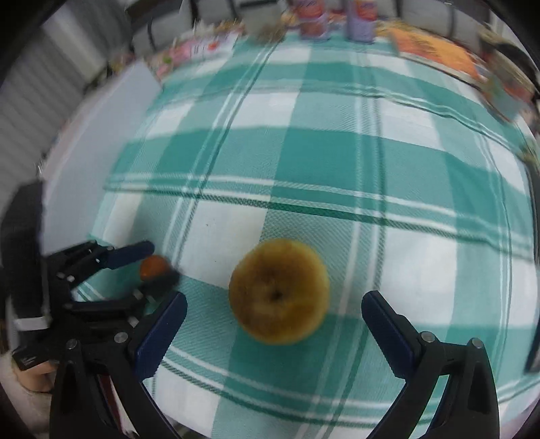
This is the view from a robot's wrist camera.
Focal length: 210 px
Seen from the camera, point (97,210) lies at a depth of 0.246 metres.
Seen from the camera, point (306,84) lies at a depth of 0.228 metres.
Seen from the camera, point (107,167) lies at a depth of 0.258 metres.
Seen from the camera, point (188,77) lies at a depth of 0.316 metres.
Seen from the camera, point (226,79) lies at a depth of 0.272 metres.
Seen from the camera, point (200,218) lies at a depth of 0.191 metres.
